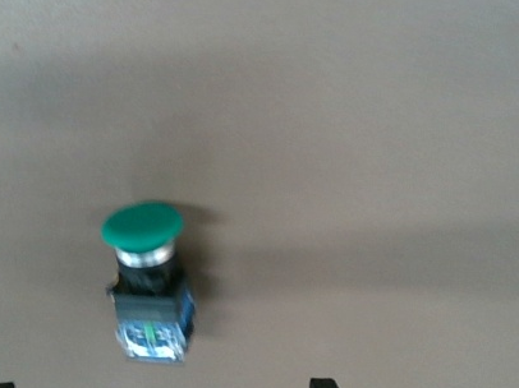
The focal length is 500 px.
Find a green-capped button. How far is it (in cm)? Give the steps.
Position in the image: (139, 227)
Edge pixels: (102, 238), (182, 218)
Size in the image = √((182 - 102)² + (238 - 218)²) = 82 px
Actual size ≈ 3.8 cm
Depth = focal length · actual size / size in the image = 500 · 3.8 / 82 = 23.2 cm
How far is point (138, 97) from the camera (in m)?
0.231
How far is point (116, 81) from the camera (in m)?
0.230
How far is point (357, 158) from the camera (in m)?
0.222
